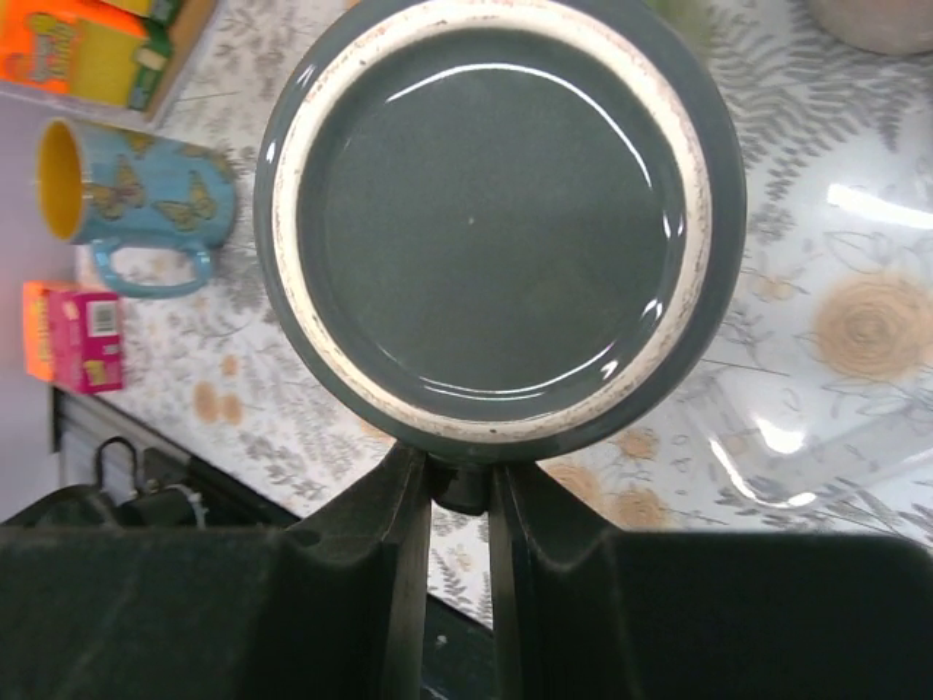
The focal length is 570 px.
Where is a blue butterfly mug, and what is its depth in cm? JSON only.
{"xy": [118, 188], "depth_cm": 38.7}
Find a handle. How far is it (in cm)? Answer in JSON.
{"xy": [102, 248], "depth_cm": 40.2}
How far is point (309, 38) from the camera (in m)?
0.403
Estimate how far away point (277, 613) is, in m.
0.035
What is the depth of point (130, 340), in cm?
59.1
